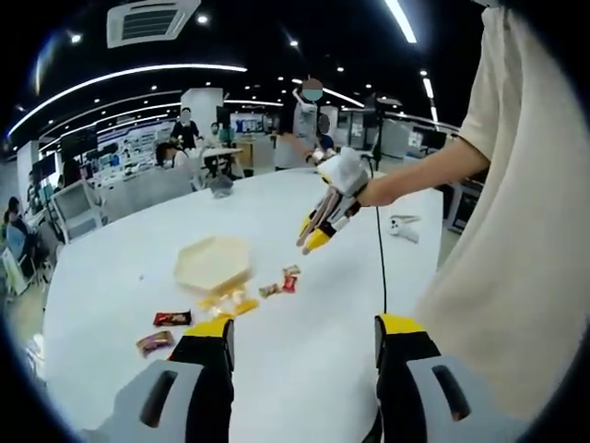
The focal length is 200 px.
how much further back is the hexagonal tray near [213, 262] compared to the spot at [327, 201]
about 4.0in
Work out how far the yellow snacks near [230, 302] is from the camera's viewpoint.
about 14.8in
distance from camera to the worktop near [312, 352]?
about 11.4in
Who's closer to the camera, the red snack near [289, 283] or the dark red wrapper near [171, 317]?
the dark red wrapper
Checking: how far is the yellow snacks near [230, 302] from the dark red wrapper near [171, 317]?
about 5.4in
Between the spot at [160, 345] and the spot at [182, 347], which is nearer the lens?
the spot at [182, 347]
